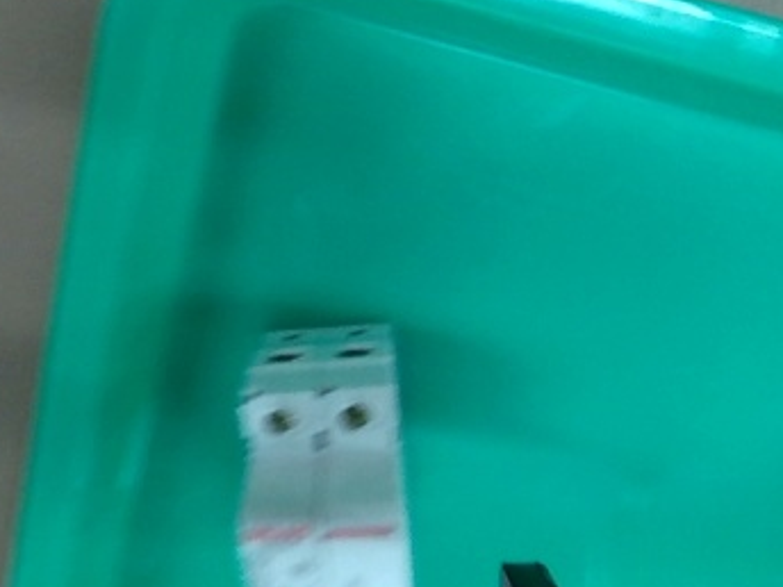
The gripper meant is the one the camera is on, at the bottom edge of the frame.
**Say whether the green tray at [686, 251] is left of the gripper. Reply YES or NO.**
NO

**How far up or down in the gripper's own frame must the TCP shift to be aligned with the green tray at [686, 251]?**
up: 5.5 centimetres

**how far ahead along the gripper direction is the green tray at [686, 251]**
about 6.7 centimetres

